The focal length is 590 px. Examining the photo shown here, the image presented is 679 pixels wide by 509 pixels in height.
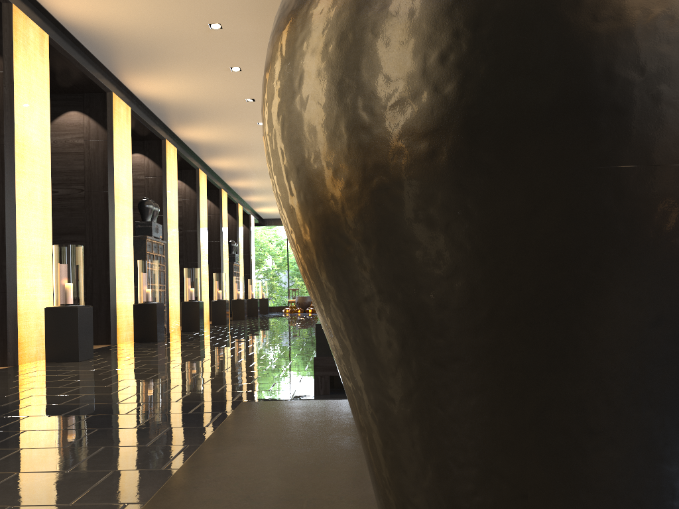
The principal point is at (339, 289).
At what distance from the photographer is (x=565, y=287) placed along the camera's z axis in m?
0.22

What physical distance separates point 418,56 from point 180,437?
10.1ft

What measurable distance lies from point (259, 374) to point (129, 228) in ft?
19.8

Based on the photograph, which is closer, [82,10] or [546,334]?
[546,334]

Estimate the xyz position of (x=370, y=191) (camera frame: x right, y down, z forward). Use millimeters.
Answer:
(13, -40, 241)

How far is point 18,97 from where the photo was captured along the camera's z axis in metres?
6.86

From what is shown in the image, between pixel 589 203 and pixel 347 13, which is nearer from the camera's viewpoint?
pixel 589 203

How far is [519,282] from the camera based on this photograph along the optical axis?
224 millimetres

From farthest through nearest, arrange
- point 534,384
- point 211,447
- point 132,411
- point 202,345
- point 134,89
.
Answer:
point 134,89, point 202,345, point 132,411, point 211,447, point 534,384

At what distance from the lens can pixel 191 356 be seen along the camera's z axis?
733cm

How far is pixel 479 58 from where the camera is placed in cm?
21

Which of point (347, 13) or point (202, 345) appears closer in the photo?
point (347, 13)

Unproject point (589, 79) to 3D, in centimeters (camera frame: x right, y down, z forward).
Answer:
(8, -7, 20)

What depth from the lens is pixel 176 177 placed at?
13411 mm

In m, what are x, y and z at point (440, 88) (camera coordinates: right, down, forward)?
(0.04, -0.07, 0.21)

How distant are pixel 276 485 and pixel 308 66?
491mm

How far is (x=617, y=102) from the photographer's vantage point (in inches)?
7.8

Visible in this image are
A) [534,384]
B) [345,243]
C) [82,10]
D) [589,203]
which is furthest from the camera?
[82,10]

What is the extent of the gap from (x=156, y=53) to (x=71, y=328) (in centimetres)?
439

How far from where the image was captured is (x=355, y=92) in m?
0.24

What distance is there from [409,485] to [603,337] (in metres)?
0.12

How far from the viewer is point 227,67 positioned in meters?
9.36

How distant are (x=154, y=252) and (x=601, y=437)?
39.3 feet
